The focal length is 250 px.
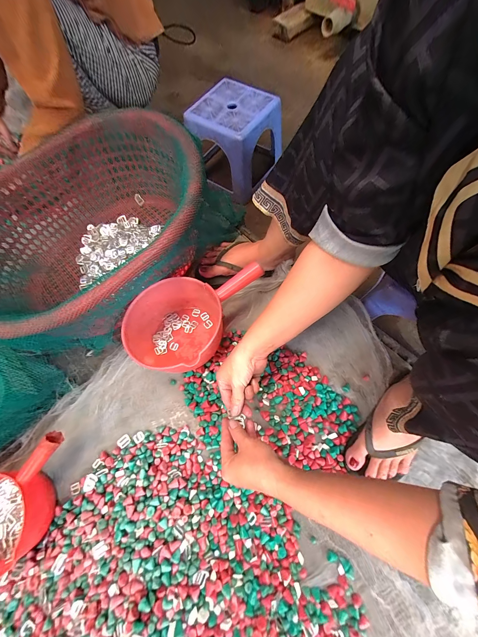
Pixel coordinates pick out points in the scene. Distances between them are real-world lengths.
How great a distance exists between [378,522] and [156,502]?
1.131 ft

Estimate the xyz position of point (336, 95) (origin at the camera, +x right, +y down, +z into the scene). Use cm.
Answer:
(9.7, -22.3, 24.8)

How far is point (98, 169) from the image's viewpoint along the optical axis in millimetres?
591

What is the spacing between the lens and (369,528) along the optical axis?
0.233m

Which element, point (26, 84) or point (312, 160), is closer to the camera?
point (312, 160)

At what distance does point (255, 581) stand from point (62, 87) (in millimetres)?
1038

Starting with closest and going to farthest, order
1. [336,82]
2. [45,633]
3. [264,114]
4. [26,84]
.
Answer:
[336,82] < [45,633] < [26,84] < [264,114]

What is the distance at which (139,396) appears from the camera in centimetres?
51.1

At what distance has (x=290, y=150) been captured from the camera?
1.092 feet

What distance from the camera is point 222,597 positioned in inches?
14.40

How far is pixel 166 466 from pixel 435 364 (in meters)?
0.446

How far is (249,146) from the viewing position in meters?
0.724

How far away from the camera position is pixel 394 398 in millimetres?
422

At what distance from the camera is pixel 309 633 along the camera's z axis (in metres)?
0.372

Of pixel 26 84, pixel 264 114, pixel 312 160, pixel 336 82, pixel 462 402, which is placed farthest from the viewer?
pixel 264 114

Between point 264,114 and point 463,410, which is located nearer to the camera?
point 463,410

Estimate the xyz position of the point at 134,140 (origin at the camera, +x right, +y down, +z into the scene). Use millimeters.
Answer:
(-227, -387, 540)

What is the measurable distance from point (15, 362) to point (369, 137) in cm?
59.3

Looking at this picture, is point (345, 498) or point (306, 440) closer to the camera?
point (345, 498)

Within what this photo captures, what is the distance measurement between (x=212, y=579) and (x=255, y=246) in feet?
1.891

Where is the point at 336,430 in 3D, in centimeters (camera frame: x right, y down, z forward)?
(18.6, 21.3, 47.5)

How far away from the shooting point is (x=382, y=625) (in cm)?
37.8

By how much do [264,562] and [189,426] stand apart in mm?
245
